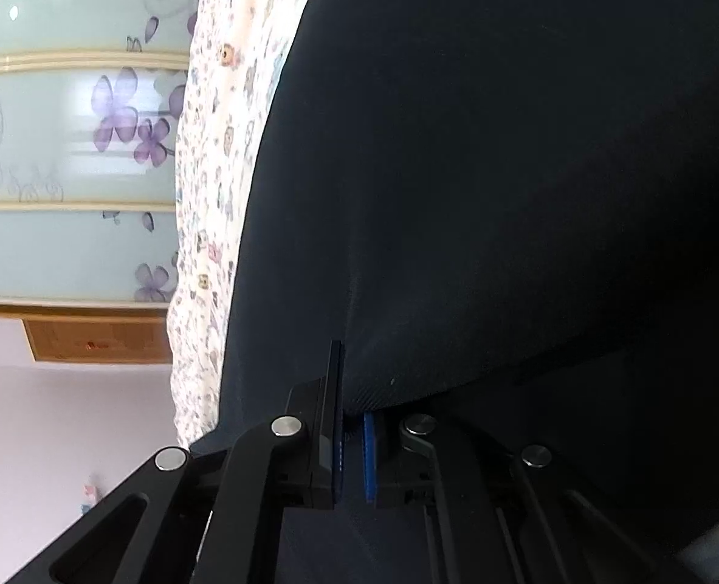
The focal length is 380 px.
Query: Depth estimate for pixel (500, 494), please. In centimeters, please. Format: JSON
Result: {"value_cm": 6.7}
Query: Distance from camera to pixel (45, 400) minus distance to pixel (200, 520): what is it (centimeters)? Format: JSON
Result: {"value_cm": 233.1}
Query: What's the camera's distance to pixel (87, 24) (centimeters)? Format: JSON
Result: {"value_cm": 116.4}
